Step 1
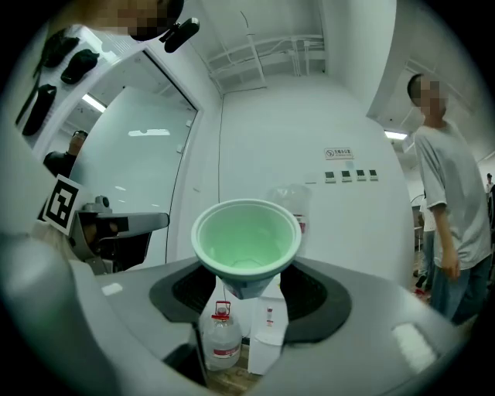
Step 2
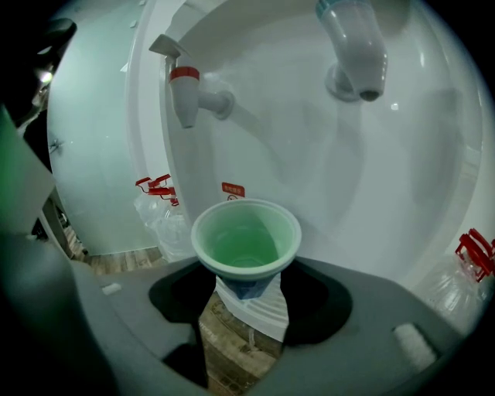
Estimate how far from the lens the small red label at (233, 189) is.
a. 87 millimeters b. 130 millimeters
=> b
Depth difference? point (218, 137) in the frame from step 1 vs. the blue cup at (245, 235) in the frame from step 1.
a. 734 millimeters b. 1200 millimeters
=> b
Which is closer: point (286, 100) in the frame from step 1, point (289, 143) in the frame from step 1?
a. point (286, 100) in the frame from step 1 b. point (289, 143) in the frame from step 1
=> b
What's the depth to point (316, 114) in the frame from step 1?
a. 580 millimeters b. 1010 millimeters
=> b
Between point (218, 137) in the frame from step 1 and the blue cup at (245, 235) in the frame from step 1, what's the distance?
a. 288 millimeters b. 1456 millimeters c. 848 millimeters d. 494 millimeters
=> b
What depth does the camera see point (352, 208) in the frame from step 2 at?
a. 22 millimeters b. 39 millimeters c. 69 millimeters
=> c
